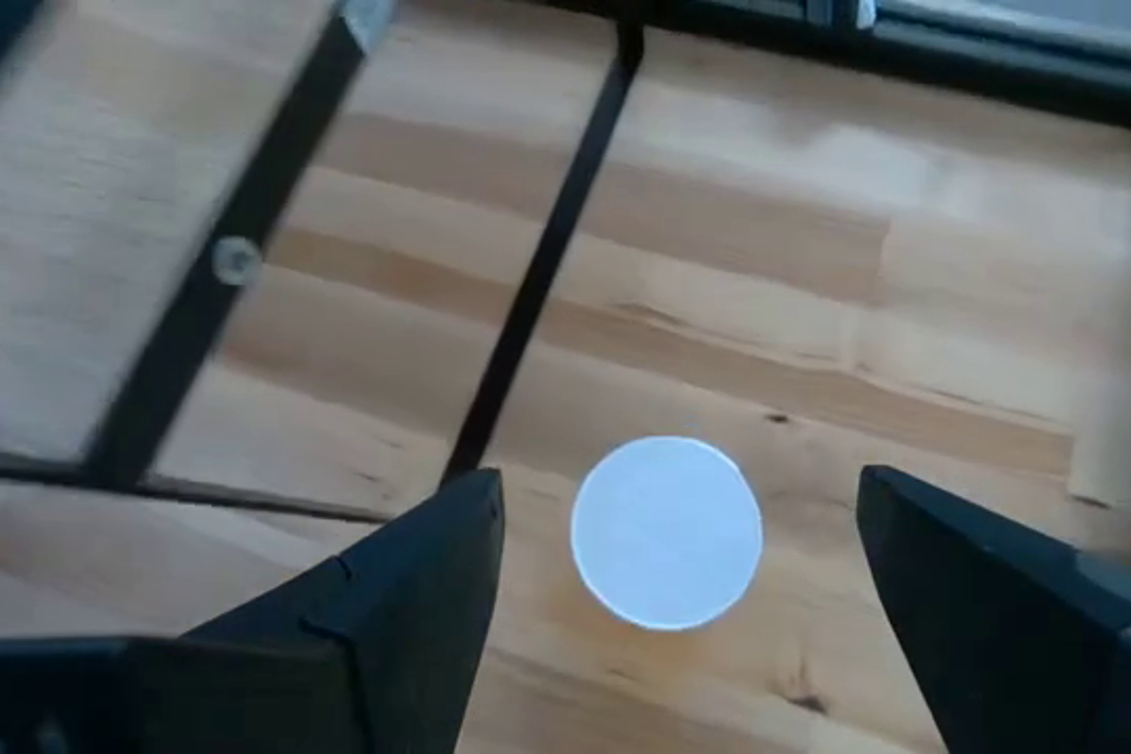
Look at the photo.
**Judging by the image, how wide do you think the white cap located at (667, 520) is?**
Looks like 0.043m.

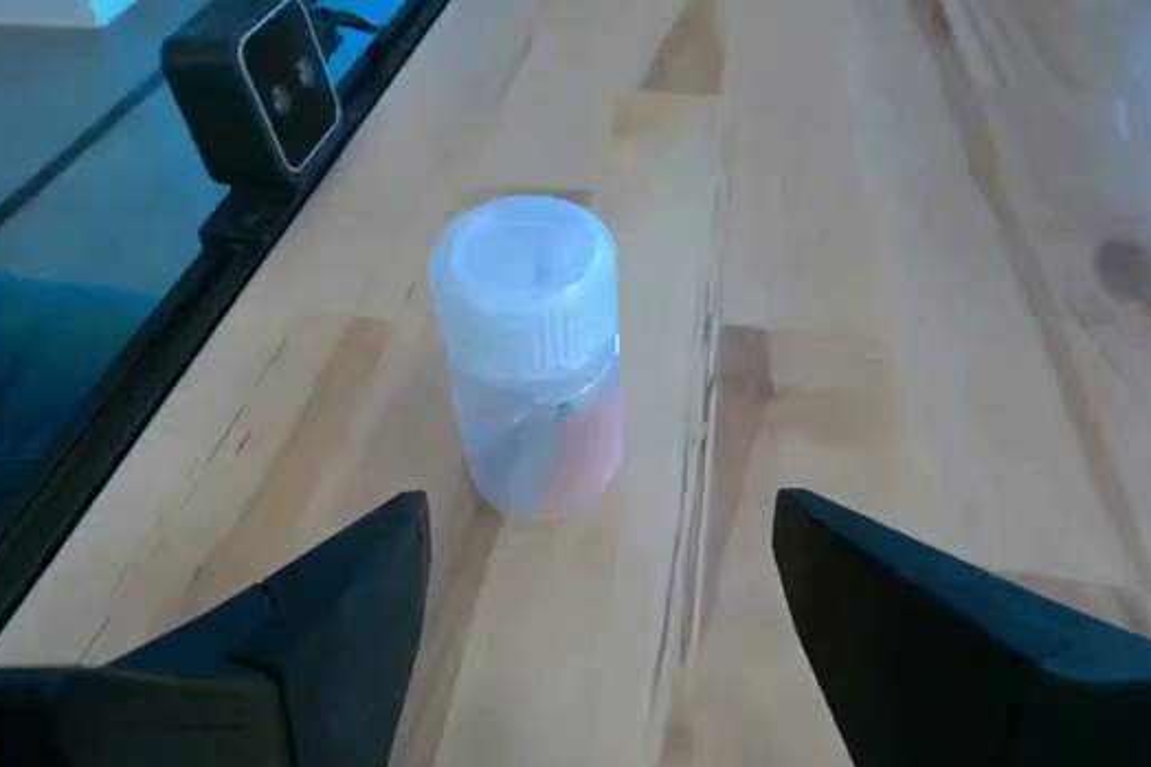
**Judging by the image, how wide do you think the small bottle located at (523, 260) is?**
Looks like 0.031m.

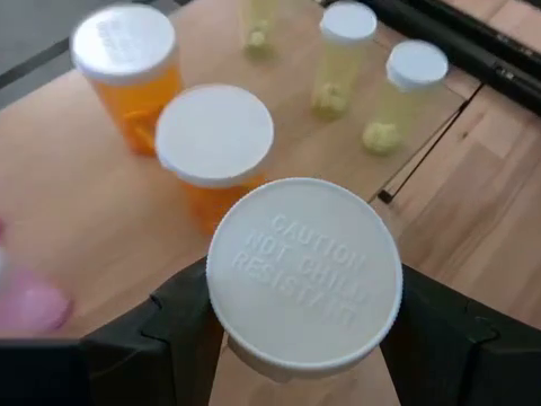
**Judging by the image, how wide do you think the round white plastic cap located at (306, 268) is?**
Looks like 0.044m.

